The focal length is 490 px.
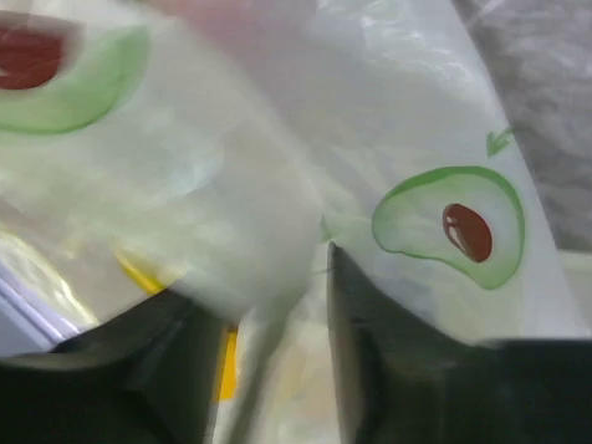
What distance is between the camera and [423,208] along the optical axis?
0.223 metres

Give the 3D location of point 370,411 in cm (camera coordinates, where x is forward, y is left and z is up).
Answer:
(7.0, -1.0, -2.7)

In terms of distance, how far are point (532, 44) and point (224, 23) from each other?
5.73 inches

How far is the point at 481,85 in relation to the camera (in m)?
0.200

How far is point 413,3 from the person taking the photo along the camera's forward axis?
20.0 cm

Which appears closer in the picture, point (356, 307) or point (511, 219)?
point (356, 307)

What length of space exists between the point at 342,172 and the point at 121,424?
18.2cm

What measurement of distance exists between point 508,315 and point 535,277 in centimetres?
2.1

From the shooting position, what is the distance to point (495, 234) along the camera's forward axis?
0.698 ft

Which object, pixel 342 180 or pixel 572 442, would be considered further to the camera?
pixel 342 180

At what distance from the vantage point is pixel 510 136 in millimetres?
204

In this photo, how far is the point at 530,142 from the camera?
0.206 m

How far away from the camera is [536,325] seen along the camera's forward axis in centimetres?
22.0

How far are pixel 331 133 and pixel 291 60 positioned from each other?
42 millimetres

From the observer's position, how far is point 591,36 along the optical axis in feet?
0.590

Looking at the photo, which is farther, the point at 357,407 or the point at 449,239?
the point at 449,239

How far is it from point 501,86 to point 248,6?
127mm

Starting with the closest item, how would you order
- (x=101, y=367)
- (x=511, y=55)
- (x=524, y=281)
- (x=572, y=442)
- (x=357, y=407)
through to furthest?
1. (x=572, y=442)
2. (x=101, y=367)
3. (x=357, y=407)
4. (x=511, y=55)
5. (x=524, y=281)

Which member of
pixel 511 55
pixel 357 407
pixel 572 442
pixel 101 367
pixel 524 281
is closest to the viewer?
pixel 572 442

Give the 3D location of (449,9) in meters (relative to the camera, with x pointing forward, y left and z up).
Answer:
(0.195, -0.063, 0.087)

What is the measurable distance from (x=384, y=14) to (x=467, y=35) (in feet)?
0.119

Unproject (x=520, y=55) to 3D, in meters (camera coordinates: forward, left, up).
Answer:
(0.194, -0.091, 0.068)

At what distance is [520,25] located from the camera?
0.190 meters
